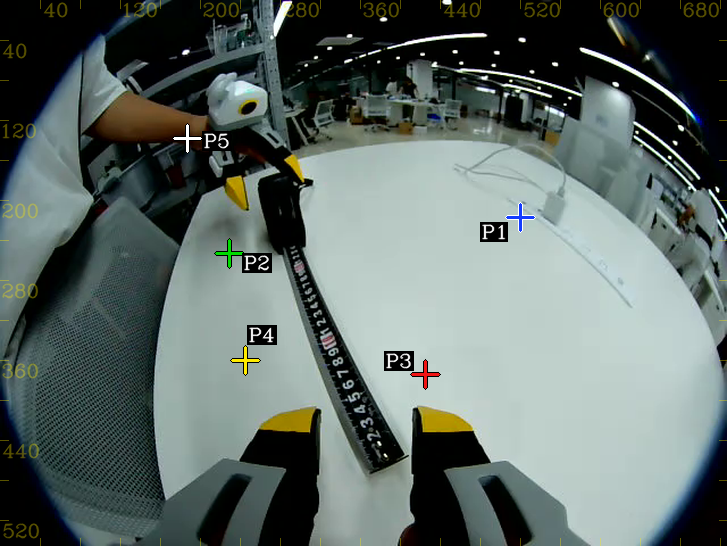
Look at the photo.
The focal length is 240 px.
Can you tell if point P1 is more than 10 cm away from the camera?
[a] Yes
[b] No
a
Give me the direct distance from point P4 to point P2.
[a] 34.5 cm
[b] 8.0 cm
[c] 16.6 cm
c
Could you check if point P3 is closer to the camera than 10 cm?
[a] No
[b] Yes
a
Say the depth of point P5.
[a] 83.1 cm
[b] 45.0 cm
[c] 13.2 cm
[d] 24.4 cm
d
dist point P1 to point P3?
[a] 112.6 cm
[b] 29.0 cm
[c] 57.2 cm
b
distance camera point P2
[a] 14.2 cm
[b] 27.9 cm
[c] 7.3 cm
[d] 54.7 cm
b
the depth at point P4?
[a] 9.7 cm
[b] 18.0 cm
b
